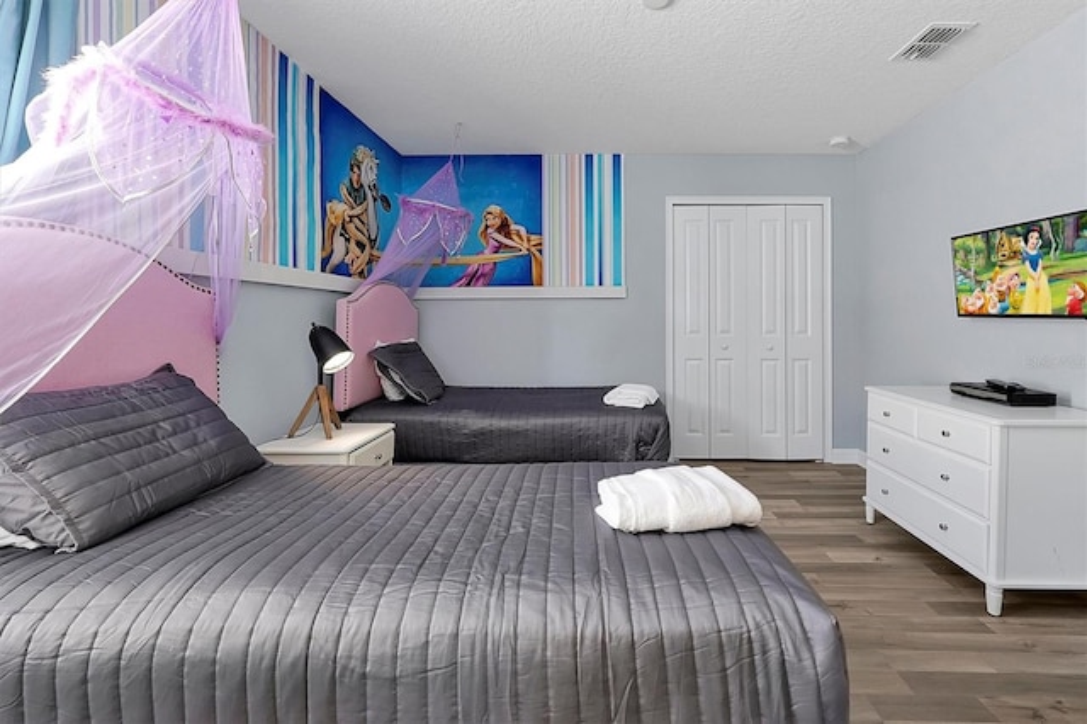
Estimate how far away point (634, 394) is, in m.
4.04
